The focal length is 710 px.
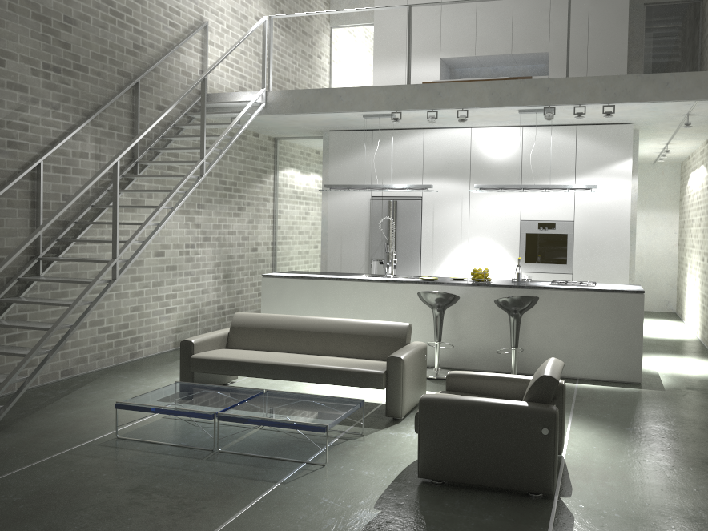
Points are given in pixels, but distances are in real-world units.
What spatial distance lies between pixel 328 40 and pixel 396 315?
7188mm

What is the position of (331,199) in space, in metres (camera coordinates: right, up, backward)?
(-0.32, 0.97, -10.43)

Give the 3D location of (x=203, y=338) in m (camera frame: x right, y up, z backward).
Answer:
(-1.38, -0.67, -6.57)

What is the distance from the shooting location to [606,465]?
4.77 m

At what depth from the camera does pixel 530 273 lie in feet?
31.2

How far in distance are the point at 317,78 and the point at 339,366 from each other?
27.1 ft

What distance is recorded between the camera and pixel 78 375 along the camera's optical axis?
7.36 metres

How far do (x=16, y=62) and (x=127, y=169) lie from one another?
1711 millimetres

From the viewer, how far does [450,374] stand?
16.8 feet

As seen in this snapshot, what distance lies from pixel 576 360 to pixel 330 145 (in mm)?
4823

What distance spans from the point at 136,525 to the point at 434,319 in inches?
172

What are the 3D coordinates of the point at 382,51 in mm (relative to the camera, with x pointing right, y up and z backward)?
(496, 3724, -12274)

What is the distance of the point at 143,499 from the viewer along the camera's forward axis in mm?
4112

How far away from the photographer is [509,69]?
12339mm

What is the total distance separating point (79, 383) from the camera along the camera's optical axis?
7048 mm

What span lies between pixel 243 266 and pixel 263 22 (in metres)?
3.53

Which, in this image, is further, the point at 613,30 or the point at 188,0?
the point at 613,30

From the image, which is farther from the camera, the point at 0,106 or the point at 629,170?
the point at 629,170

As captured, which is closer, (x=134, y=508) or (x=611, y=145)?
(x=134, y=508)

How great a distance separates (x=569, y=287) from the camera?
7.53 meters

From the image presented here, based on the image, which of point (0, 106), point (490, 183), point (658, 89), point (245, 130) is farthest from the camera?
point (245, 130)

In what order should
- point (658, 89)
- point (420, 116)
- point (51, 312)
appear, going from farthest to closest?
point (420, 116), point (658, 89), point (51, 312)

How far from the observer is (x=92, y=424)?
5.60m
